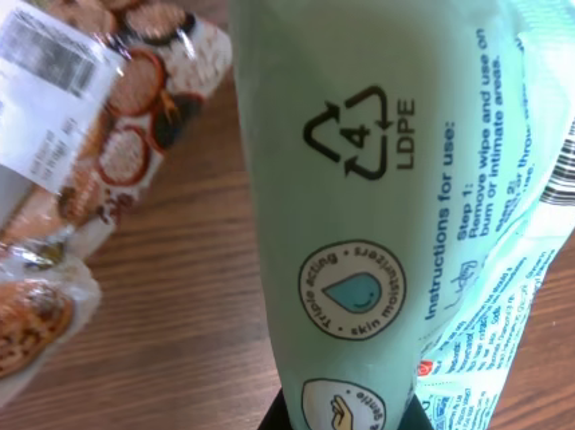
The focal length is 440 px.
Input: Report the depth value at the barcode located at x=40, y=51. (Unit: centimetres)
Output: Approximately 12.4 cm.
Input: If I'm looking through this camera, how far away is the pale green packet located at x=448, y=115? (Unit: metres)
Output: Approximately 0.051 m.
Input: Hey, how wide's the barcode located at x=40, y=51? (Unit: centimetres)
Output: Approximately 1.4 cm.
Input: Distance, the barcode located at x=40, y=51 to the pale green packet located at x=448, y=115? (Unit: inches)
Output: Approximately 5.2 in.
